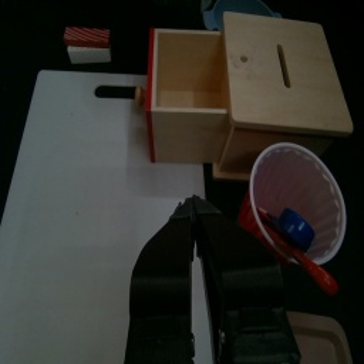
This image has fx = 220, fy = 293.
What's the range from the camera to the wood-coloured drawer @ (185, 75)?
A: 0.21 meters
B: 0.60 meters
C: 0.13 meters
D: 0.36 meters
D

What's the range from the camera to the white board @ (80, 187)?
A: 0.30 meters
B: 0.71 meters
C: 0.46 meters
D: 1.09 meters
A

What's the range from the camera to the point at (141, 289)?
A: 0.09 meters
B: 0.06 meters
B

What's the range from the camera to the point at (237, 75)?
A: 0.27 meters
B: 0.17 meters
A

